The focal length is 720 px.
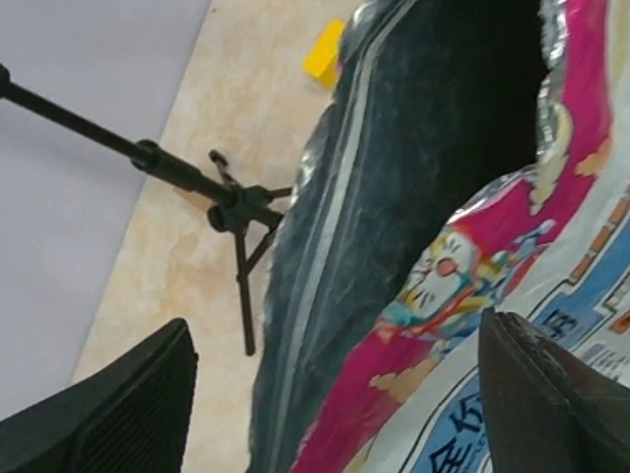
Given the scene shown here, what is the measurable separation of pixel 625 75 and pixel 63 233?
1.841ft

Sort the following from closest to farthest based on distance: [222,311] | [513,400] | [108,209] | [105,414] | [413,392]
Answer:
[105,414]
[513,400]
[413,392]
[222,311]
[108,209]

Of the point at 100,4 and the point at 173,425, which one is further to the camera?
the point at 100,4

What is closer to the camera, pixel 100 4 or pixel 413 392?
pixel 413 392

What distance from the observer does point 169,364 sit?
0.398 feet

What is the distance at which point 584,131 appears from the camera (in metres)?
0.171

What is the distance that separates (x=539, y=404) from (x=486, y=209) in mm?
68

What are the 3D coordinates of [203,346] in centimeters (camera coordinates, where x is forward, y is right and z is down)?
(61.0, -9.4, 9.2)

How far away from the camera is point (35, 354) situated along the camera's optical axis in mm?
650

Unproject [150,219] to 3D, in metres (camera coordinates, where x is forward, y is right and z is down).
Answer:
(0.687, -0.156, -0.016)

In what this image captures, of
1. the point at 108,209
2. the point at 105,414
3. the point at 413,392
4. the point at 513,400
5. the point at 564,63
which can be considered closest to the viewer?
the point at 105,414

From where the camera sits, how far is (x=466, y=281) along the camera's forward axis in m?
0.168

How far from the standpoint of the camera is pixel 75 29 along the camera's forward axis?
62.4cm

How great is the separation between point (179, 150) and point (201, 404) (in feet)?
0.799

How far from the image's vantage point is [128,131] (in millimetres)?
684

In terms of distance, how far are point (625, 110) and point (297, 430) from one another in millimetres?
115

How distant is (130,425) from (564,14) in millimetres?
129

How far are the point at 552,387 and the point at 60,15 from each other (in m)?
0.604

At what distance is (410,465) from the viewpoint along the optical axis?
200 mm

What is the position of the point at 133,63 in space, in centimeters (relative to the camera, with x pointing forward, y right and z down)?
(67.5, -16.8, -16.1)

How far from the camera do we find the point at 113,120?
0.671m

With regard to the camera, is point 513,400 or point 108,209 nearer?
point 513,400

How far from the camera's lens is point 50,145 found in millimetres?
626
